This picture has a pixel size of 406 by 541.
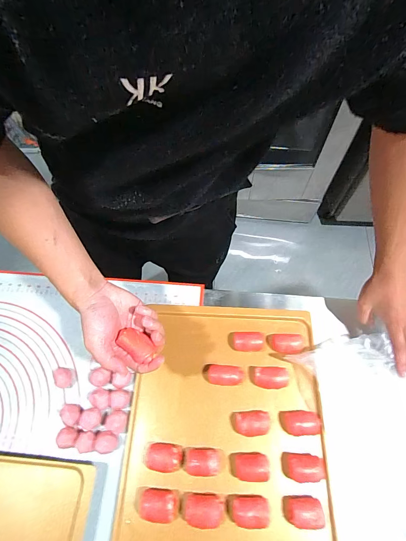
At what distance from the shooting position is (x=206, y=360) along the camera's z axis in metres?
0.529

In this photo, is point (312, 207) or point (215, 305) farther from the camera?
point (312, 207)

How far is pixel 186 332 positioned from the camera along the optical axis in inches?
21.45

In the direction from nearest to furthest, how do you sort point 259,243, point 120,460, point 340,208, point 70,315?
point 120,460 → point 70,315 → point 340,208 → point 259,243

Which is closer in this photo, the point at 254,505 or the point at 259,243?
the point at 254,505

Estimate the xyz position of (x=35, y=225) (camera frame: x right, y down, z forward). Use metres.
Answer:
(-0.213, -0.058, 0.371)

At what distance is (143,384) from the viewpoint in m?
0.504

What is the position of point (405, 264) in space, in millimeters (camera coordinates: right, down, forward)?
(315, -9, 454)

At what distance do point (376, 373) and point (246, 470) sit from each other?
0.272 metres

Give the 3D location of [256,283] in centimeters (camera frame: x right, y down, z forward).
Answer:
(27.5, 6.6, 148.8)

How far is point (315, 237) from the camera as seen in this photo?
1.603m

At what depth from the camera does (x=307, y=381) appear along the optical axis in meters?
0.504

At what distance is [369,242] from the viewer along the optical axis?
1.526 meters

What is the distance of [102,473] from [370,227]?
1.610 metres

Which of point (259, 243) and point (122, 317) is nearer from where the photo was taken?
point (122, 317)

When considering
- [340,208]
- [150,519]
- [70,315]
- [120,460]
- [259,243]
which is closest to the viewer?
[150,519]

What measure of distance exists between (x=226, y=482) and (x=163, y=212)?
42.0 cm

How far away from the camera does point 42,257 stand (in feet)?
1.233

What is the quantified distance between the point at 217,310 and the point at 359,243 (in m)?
1.270

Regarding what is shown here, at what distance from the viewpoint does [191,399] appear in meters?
0.501

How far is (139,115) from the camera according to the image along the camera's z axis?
286 millimetres

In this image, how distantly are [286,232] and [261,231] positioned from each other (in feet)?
0.450

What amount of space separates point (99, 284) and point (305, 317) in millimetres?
377
